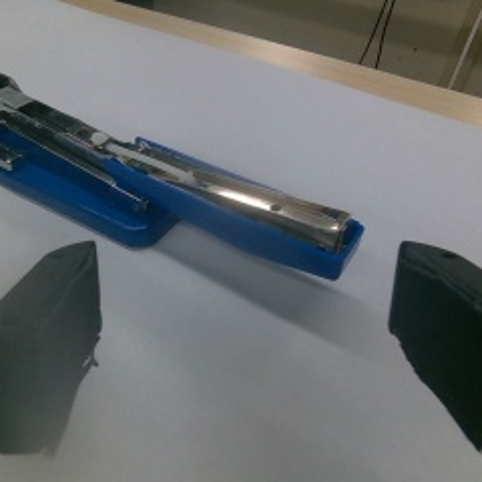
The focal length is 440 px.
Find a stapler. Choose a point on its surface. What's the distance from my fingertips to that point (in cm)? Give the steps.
Where the fingertips would meet: at (240, 265), depth ≈ 11.2 cm
Stapler: at (125, 185), depth ≈ 19.8 cm
Forward = object depth − fingertip depth = 19.8 − 11.2 = 8.6 cm
Right of the fingertips ≈ -4.5 cm
Down from the fingertips ≈ -3.1 cm
Distance = √(forward² + right² + down²) = √(8.6² + (-4.5)² + (-3.1)²) = 10.2 cm
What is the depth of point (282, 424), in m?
0.142
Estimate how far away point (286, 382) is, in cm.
15.2
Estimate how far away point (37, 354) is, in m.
0.065
